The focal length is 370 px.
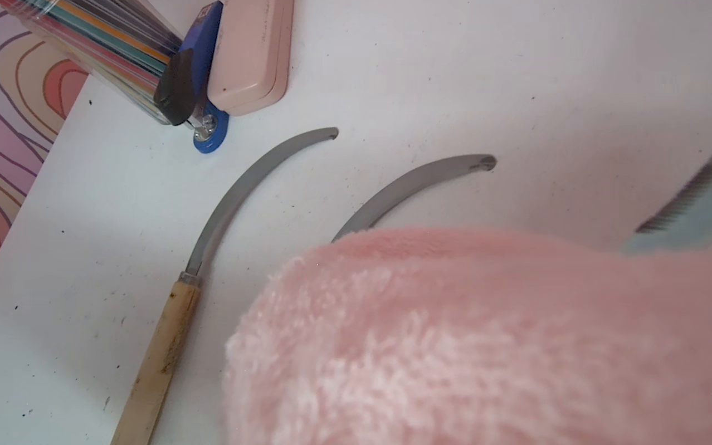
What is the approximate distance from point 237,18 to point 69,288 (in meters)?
0.31

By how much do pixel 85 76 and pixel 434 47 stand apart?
595mm

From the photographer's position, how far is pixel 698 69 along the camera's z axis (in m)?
0.21

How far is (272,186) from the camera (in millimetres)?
312

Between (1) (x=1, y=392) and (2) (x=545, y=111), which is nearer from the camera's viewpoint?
(2) (x=545, y=111)

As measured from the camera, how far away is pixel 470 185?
238mm

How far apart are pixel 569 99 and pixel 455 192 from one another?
0.278 ft

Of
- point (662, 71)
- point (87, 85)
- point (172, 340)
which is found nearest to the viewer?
point (662, 71)

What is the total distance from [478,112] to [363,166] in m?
0.09

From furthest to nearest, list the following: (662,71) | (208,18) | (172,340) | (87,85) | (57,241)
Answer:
(87,85) → (57,241) → (208,18) → (172,340) → (662,71)

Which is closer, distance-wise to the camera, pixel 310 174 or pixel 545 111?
pixel 545 111

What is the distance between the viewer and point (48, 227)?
0.45 metres

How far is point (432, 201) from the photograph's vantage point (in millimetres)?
246

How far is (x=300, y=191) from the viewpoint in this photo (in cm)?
29.7

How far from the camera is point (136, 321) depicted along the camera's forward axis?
328mm

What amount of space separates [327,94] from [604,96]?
7.85 inches

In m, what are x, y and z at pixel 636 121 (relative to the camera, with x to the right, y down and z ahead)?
(0.155, -0.052, 0.210)

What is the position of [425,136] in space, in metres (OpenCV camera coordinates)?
(0.049, -0.056, 0.266)

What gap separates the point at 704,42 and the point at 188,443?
39.6cm

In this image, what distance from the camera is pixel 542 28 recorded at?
0.838 feet

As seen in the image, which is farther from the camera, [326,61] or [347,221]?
[326,61]

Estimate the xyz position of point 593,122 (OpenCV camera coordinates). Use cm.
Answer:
(13.8, -5.4, 22.0)

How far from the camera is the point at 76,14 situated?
11.91 inches
